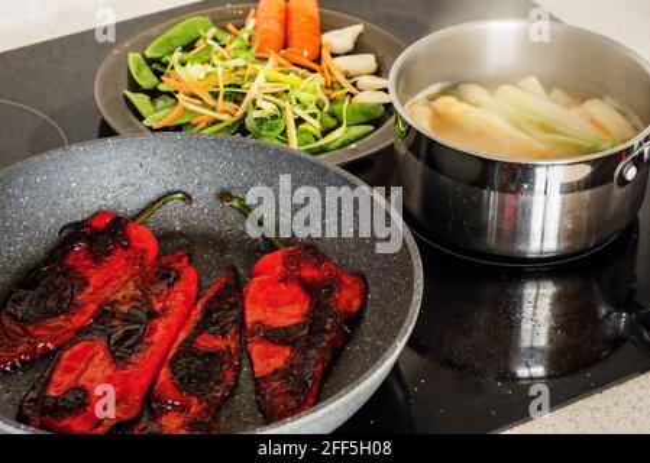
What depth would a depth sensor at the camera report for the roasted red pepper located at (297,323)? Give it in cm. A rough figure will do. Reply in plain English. The roasted red pepper located at (297,323) sits about 87 cm away.
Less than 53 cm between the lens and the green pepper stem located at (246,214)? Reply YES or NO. NO.
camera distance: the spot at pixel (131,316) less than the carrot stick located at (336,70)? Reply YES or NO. YES.
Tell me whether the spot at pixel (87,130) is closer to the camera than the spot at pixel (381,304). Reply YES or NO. NO.
